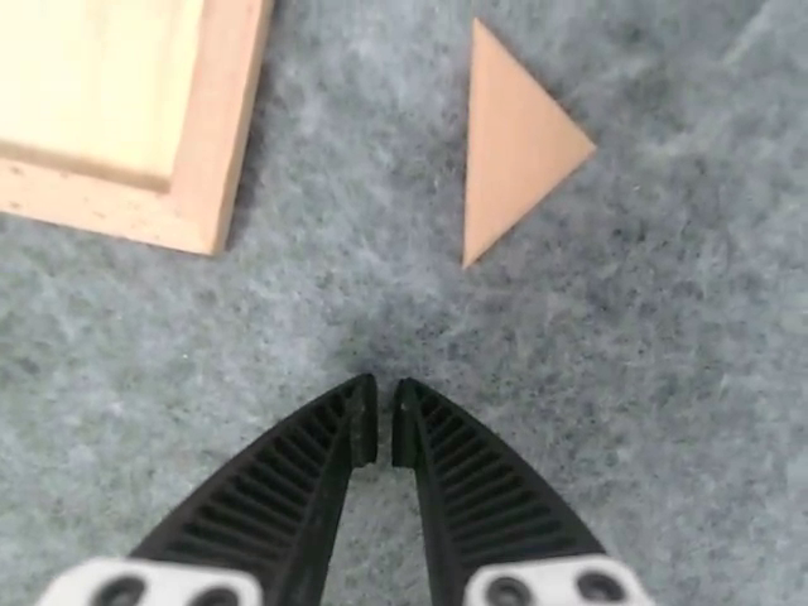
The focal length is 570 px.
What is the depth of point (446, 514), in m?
0.089
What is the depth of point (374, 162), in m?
0.119
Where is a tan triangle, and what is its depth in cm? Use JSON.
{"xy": [511, 140], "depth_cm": 11.2}
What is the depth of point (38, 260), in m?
0.113
